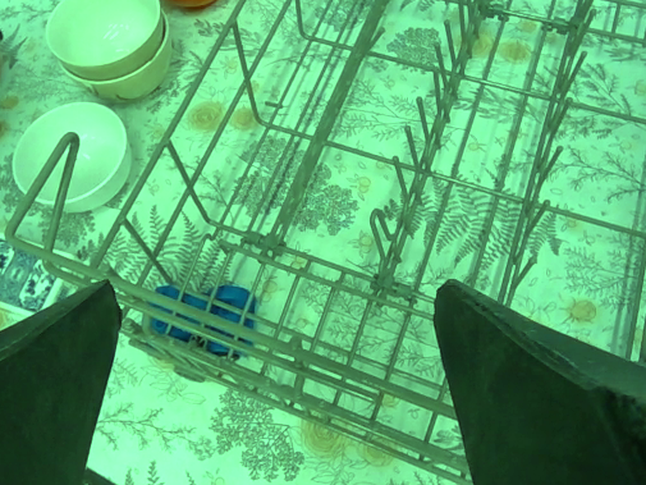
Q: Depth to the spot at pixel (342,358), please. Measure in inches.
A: approximately 18.1 inches
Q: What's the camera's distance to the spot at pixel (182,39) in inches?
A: approximately 23.9 inches
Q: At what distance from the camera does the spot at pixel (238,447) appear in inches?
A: approximately 17.1 inches
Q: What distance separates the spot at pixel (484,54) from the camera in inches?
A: approximately 22.6 inches
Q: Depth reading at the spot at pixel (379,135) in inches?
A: approximately 21.3 inches
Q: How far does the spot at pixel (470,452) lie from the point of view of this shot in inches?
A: approximately 5.0 inches
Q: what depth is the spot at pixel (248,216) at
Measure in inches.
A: approximately 20.3 inches
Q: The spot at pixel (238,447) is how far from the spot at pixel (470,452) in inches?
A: approximately 13.5 inches
